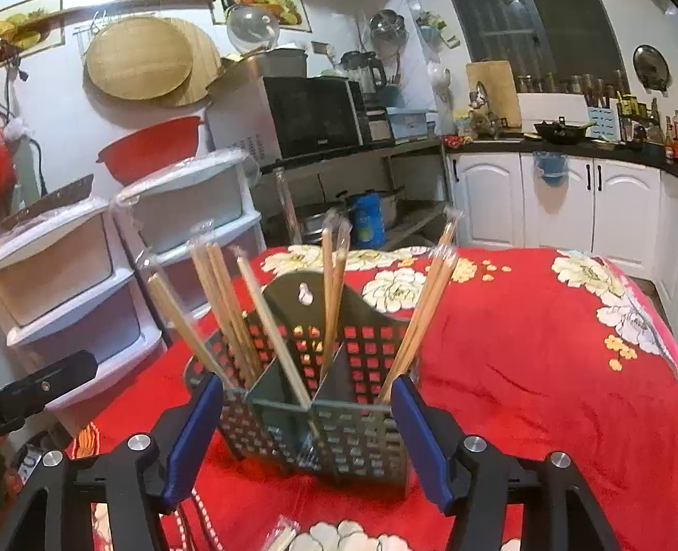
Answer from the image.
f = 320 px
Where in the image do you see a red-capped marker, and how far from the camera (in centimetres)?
No red-capped marker in this image.
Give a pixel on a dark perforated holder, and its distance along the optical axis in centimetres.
column 310, row 416, 19.0 cm
